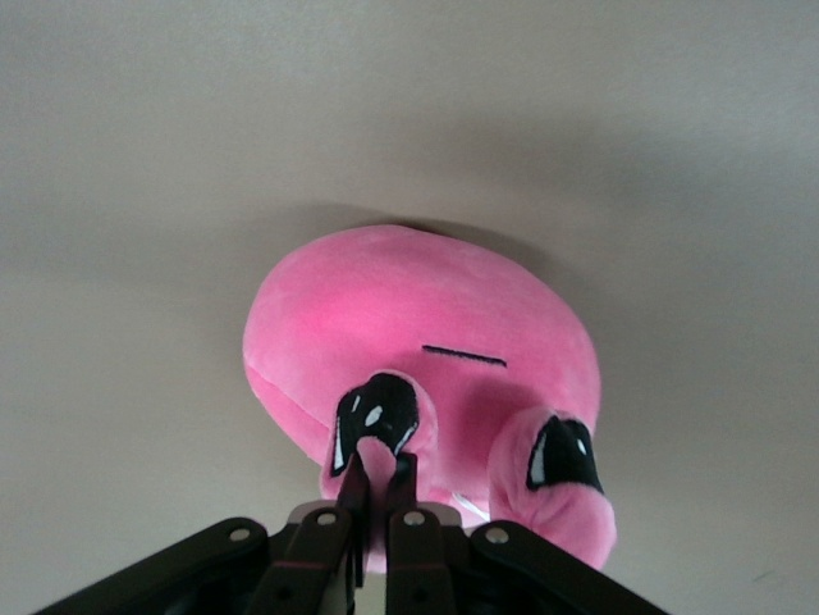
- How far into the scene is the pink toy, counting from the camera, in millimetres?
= 194
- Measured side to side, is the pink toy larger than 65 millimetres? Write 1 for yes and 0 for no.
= 1
